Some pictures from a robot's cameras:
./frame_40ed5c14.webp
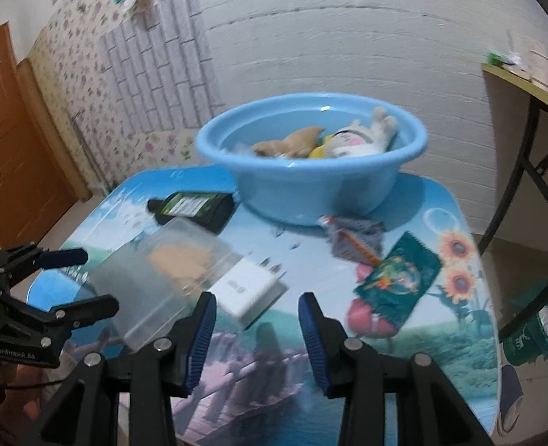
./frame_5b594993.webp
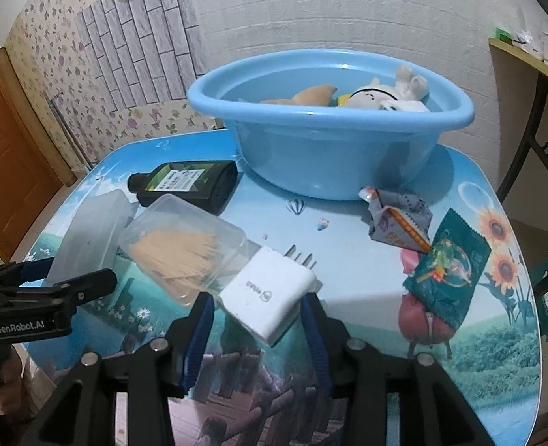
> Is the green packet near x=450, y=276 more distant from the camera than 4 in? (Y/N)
Y
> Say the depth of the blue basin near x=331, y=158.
5.8 in
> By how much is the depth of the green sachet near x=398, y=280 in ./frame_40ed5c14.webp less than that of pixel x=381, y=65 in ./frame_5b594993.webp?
2.2 in
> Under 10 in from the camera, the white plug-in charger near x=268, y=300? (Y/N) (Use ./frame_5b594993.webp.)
Y
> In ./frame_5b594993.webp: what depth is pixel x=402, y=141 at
5.0 in
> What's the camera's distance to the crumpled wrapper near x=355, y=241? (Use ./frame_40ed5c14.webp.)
7.7 in
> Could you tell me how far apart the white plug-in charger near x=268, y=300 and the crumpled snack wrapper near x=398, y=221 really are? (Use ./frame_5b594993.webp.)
3.9 in
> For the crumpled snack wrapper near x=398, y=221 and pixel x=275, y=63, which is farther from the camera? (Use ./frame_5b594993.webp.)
pixel x=275, y=63
